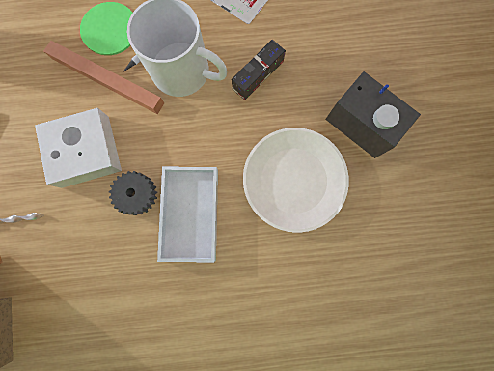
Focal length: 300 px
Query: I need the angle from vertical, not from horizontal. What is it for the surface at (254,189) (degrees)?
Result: Approximately 59 degrees
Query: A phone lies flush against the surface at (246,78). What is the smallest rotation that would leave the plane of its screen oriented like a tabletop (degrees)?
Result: Approximately 1 degree
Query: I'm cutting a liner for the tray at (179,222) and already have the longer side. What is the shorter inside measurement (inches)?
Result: Approximately 2.5 inches
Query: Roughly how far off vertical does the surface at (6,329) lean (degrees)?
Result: Approximately 0 degrees
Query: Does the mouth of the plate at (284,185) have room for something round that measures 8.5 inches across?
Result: Nope
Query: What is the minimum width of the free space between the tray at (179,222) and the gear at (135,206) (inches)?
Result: Approximately 0.4 inches
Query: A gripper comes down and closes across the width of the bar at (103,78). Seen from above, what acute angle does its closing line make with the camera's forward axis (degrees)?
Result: Approximately 28 degrees
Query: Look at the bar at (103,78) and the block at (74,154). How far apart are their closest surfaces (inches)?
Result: Approximately 1.4 inches
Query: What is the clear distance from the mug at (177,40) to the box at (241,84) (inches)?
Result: Approximately 0.3 inches
